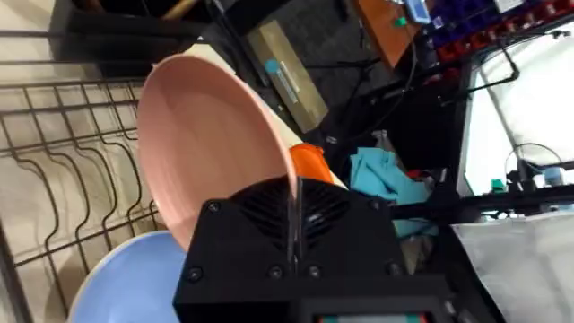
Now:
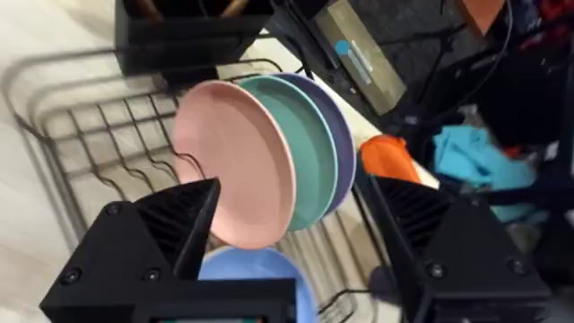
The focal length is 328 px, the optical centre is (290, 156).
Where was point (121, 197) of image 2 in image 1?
[42, 183]
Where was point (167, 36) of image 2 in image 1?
[109, 28]
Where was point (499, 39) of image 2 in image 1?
[406, 75]
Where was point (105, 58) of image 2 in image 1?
[35, 43]
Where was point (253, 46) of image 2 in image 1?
[190, 50]
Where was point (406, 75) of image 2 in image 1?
[329, 98]
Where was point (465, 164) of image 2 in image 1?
[375, 182]
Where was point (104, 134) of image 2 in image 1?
[27, 117]
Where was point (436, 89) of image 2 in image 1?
[354, 113]
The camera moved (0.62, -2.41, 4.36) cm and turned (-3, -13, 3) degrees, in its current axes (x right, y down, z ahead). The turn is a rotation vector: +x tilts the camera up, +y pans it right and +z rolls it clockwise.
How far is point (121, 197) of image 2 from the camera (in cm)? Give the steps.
Match in image 1: (42, 183)
Lens distortion: small
Corrected for the turn = (42, 183) rotated by (3, 13, -3) degrees = (145, 173)
Shift in x = 145 - 121 = 24 px
Pixels from centre = 145 - 290 = -145 px
Depth = (focal length * move right - pixels from centre * move ahead) / shift = (328 * 0.62 - (-145) * 4.36) / 24 = (203.36 - (-632.2)) / 24 = 835.56 / 24 = 34.8 cm
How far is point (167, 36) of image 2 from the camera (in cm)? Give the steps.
Match in image 1: (109, 28)
Lens distortion: small
Corrected for the turn = (109, 28) rotated by (3, 13, -3) degrees = (188, 28)
Shift in x = 188 - 167 = 21 px
Pixels from centre = 188 - 290 = -102 px
Depth = (focal length * move right - pixels from centre * move ahead) / shift = (328 * 0.62 - (-102) * 4.36) / 21 = (203.36 - (-444.72)) / 21 = 648.08 / 21 = 30.9 cm
